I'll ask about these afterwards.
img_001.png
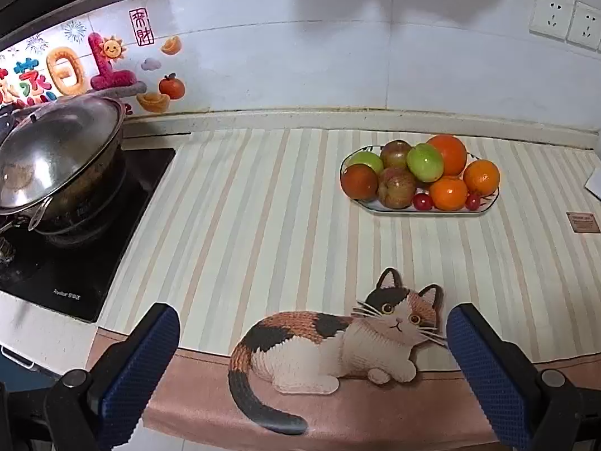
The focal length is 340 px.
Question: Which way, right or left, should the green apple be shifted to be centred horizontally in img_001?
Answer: Left.

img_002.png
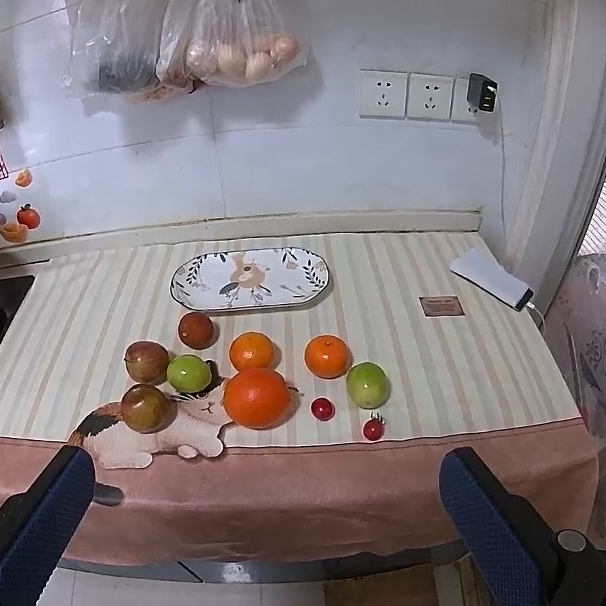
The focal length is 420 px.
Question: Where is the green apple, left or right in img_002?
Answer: Left.

